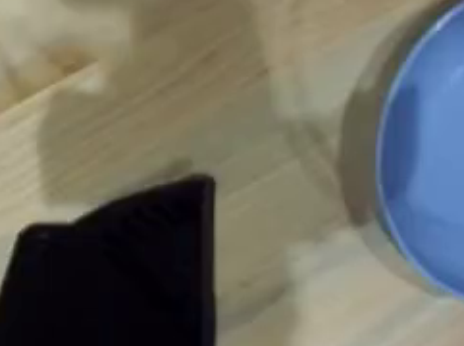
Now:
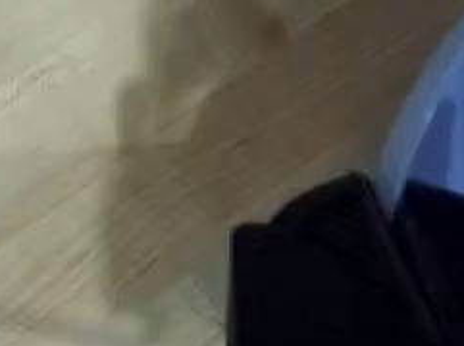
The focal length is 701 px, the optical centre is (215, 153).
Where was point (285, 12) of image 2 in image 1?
out of view
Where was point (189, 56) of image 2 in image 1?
out of view
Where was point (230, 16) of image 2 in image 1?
out of view
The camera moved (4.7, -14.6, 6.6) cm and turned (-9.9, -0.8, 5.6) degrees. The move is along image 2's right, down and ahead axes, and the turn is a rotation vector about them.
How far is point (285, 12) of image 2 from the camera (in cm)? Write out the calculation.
Match in image 1: out of view, so can't triangulate
Depth by eye: about 25.6 cm
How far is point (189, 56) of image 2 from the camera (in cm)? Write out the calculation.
Match in image 1: out of view, so can't triangulate
Depth by eye: about 25.5 cm
